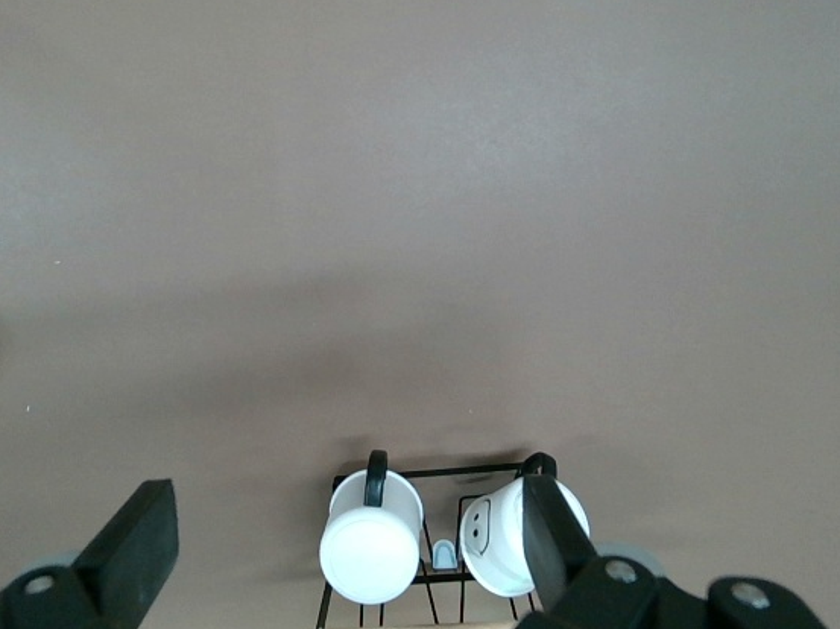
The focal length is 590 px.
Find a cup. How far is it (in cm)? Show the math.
Pixel: (371, 540)
Endpoints: (357, 603), (390, 471)
Apparent size = √((390 − 357)² + (603 − 471)²) = 136 px
Actual size ≈ 11.9 cm
Depth = focal length × actual size / apparent size = 590 × 11.9 / 136 = 51.6 cm
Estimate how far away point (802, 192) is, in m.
0.593
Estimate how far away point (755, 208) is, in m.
0.598
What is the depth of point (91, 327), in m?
0.644
